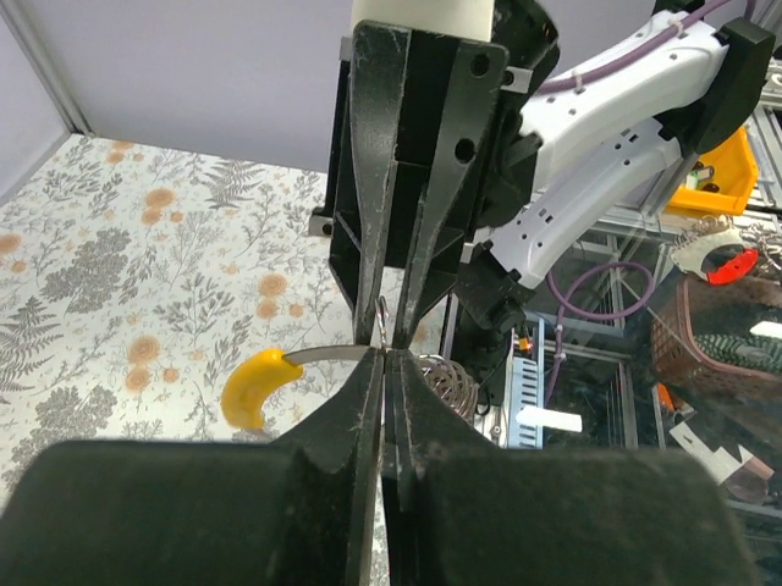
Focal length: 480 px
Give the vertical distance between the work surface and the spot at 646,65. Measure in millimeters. 361
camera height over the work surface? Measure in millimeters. 536
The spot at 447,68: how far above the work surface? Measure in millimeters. 440
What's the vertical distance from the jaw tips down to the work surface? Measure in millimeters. 404
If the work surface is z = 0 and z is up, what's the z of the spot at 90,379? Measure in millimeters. 0
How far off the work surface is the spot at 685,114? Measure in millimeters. 307
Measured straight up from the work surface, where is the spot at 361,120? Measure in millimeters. 430
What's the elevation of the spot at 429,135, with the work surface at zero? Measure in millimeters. 418
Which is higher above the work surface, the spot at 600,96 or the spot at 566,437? spot at 600,96
